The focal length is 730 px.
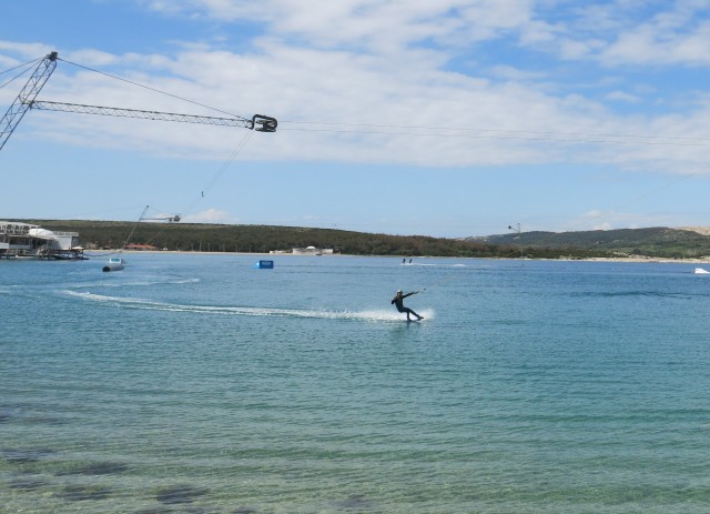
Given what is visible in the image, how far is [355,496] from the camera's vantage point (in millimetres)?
12695

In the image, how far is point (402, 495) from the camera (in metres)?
12.8

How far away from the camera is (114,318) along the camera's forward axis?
44438 millimetres

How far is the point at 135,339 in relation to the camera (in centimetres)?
3431

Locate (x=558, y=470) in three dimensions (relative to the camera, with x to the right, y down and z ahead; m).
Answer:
(4.02, 4.20, 14.45)

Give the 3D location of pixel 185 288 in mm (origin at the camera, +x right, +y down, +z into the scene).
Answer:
(-17628, 3237, 76312)

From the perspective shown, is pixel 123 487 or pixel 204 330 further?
pixel 204 330

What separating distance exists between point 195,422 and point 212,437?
162 centimetres

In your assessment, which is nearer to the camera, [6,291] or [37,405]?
[37,405]

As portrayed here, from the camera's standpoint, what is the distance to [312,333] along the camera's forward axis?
3766 cm

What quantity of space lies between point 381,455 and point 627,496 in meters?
4.81

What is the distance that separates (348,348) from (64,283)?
5604 cm

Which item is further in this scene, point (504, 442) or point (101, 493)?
point (504, 442)

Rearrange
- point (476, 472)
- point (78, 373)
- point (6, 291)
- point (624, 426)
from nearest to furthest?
point (476, 472)
point (624, 426)
point (78, 373)
point (6, 291)

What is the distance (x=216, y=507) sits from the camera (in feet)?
39.4

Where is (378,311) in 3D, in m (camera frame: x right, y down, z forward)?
(1.72, 3.92, 52.81)

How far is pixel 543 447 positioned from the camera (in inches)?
632

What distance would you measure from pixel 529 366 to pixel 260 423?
13212mm

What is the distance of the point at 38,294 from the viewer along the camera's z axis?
6272 centimetres

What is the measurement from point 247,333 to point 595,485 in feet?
85.4

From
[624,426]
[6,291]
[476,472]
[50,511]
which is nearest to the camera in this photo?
[50,511]

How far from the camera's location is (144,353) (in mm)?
29547

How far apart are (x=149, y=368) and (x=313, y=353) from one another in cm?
704
